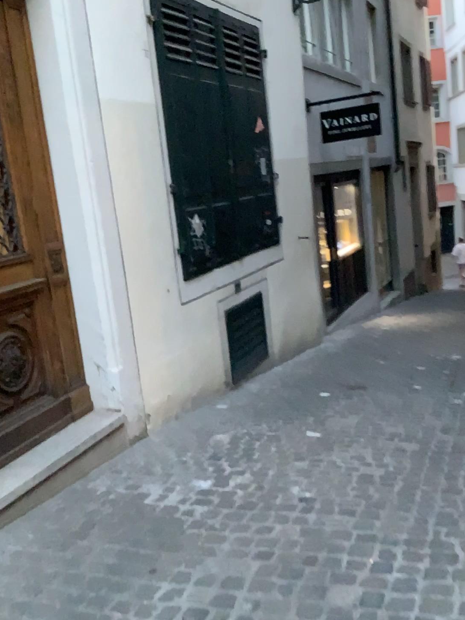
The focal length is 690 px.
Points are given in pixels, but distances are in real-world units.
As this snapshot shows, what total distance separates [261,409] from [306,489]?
1.55 meters

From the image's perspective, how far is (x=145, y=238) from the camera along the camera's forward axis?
4495 mm

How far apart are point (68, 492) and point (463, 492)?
1947 millimetres

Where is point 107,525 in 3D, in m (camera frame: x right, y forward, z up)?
(-0.57, 3.13, -0.98)

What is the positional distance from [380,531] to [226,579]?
2.31ft

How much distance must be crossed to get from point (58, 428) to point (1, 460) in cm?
50

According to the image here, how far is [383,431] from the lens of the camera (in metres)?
4.25

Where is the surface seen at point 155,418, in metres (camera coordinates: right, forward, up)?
(-0.51, 4.55, -0.72)

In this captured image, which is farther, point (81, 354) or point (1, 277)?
point (81, 354)

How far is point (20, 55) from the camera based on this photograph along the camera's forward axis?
3752mm

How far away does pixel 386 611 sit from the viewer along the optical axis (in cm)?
227

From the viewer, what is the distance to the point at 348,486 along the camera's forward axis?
3388mm

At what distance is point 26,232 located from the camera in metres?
3.78

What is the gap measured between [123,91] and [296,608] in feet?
10.6

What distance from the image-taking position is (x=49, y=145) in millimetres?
3936

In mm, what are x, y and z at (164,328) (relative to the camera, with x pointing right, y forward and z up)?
(-457, 4644, -129)

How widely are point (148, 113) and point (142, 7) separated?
2.22 ft

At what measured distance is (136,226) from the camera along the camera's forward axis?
4.41 m

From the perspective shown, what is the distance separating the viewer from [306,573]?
256cm
